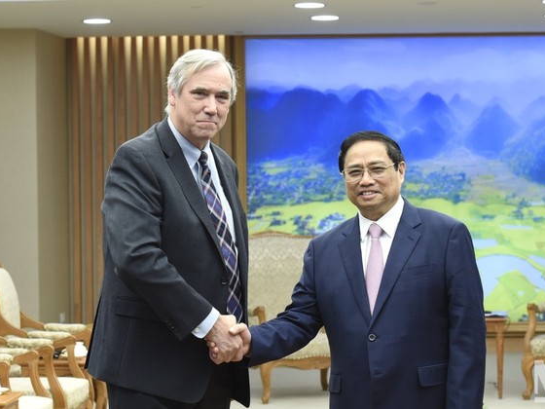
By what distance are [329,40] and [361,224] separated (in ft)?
24.4

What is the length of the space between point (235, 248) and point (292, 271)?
5614mm

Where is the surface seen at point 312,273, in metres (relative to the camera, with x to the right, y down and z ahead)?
(0.13, 0.22, 3.72)

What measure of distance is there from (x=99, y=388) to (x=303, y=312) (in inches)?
160

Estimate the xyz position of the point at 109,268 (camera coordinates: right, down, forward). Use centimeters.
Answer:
(-48, 19, 346)

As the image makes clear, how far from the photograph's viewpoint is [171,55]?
1107 centimetres

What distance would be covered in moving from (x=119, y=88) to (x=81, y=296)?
6.65 ft

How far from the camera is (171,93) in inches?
140

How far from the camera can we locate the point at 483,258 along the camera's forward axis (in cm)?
1077

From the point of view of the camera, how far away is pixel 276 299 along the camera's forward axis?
30.0 ft

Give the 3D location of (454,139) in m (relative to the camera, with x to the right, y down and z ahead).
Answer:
(1.70, -0.61, 10.79)

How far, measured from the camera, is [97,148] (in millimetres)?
11047

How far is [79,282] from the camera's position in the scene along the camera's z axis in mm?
11100

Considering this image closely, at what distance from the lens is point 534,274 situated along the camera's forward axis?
1072cm

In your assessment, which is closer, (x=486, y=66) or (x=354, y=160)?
(x=354, y=160)

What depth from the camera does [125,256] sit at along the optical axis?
130 inches

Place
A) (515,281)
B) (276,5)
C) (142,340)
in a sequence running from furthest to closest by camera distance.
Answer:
(515,281) → (276,5) → (142,340)

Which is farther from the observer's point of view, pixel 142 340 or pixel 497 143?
pixel 497 143

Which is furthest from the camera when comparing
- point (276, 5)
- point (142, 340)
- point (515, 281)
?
point (515, 281)

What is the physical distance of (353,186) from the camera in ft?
11.6

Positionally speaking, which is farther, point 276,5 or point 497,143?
point 497,143

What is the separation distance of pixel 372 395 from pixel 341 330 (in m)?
0.22

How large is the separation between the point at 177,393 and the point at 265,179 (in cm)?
755
